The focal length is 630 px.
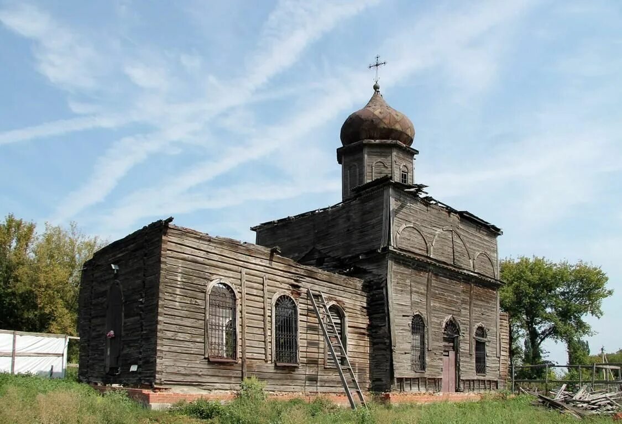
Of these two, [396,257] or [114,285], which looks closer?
[114,285]

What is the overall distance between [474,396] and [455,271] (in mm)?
5437

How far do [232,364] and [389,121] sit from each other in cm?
1566

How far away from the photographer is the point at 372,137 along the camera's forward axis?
30.1m

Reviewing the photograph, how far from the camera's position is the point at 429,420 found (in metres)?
16.3

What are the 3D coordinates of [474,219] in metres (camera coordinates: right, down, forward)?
(7.69, 0.37, 29.81)

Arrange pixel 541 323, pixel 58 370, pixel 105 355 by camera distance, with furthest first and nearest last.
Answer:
pixel 541 323, pixel 58 370, pixel 105 355

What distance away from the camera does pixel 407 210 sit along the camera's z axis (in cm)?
2606

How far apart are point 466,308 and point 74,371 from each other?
18.5 m

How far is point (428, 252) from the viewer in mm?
26609

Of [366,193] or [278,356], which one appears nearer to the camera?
[278,356]

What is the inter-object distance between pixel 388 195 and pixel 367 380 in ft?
23.8

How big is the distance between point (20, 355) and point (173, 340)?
13299 millimetres

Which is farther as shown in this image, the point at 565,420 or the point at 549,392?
the point at 549,392

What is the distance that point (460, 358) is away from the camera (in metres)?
27.4

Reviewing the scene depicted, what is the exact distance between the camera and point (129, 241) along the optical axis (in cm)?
1923

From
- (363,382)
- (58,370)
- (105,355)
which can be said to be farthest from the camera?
(58,370)

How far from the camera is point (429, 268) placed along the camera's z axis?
2645cm

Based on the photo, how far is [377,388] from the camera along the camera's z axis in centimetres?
2381

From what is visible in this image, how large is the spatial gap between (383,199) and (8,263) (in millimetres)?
27760

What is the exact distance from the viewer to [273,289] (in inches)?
801

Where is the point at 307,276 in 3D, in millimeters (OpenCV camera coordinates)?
(-133, 2212, 21797)

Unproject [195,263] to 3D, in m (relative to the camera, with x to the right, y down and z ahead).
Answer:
(-3.31, 1.47, 18.12)
